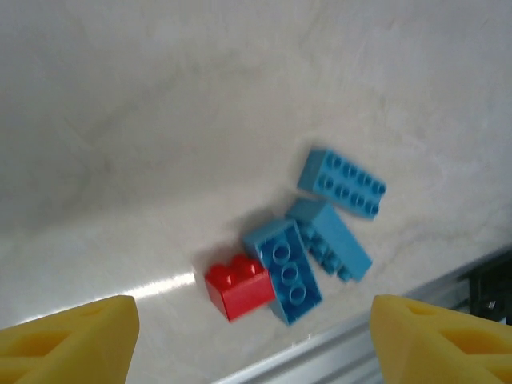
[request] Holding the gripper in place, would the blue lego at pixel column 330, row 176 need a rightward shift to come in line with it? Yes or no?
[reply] no
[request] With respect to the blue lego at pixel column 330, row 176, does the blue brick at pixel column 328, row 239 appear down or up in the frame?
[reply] down
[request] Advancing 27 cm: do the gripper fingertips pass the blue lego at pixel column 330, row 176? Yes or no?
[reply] yes
